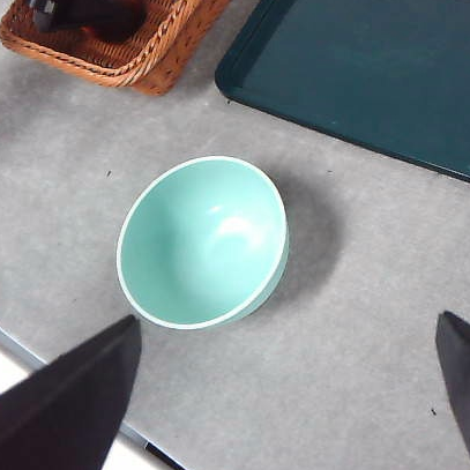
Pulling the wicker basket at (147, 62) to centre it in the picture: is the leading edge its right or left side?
right
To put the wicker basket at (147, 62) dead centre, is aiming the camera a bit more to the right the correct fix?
no
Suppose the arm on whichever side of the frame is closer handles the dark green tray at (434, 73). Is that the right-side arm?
yes
